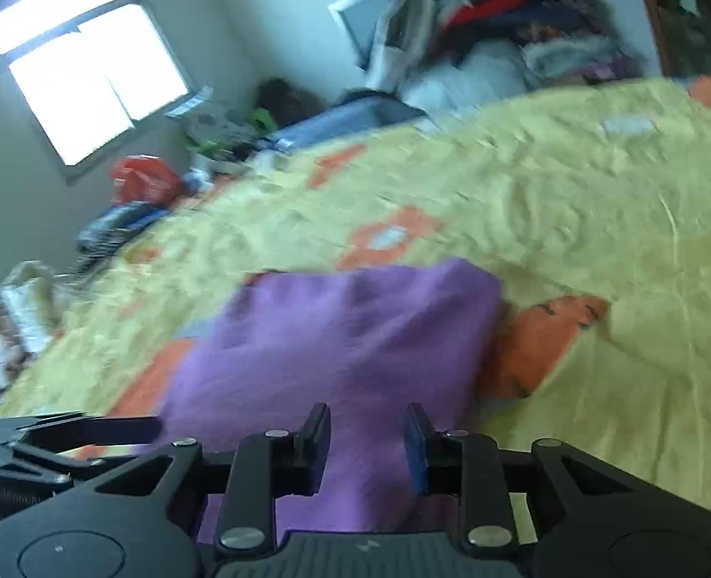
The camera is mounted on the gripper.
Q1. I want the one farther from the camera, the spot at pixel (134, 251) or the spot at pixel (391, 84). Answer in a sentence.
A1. It's the spot at pixel (391, 84).

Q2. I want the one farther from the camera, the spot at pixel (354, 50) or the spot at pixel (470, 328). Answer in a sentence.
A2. It's the spot at pixel (354, 50).

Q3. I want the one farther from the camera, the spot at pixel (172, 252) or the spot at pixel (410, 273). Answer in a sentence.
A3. It's the spot at pixel (172, 252).

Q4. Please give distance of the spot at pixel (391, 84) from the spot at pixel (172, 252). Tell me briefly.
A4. Approximately 156.9 cm.

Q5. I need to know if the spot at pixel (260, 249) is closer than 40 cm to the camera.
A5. no

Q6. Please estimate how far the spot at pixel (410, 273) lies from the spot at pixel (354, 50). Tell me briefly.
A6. About 260.0 cm apart.

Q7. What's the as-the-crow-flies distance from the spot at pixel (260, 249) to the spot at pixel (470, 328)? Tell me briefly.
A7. Around 35.7 cm.

